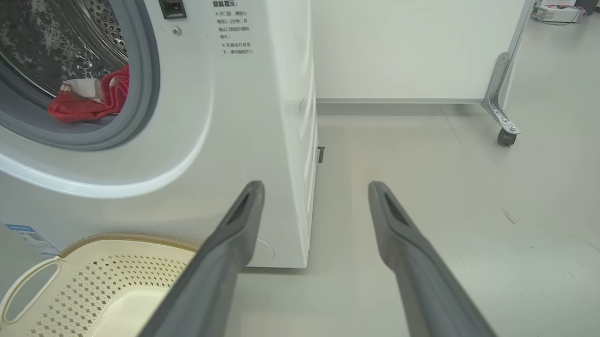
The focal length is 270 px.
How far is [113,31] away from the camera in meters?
0.629

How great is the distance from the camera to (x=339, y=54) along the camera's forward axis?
0.837 metres

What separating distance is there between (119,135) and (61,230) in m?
0.278

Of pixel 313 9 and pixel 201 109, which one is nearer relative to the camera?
pixel 201 109

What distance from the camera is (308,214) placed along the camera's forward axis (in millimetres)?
512

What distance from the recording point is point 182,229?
0.435 meters

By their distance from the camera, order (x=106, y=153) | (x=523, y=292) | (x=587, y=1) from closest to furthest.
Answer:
(x=106, y=153) → (x=523, y=292) → (x=587, y=1)

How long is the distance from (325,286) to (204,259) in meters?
0.470

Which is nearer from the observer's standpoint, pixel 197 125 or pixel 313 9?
pixel 197 125

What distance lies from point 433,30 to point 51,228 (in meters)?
1.023

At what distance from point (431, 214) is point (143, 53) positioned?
614 millimetres

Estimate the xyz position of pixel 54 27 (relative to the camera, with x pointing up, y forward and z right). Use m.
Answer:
(0.296, 0.558, -0.516)

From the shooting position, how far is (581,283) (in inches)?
17.33

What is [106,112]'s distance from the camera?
41.4 centimetres

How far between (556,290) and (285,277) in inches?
19.55

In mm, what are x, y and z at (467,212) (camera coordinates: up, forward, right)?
(-103, 600, 389)

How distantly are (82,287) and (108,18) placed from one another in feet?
1.907

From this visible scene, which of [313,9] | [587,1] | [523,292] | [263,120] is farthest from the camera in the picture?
[587,1]

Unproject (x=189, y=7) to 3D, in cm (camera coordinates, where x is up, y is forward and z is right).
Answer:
(14.9, 25.5, -10.3)

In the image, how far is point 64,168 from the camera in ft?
1.303

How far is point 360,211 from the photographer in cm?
63.6

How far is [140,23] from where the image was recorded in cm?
26.8
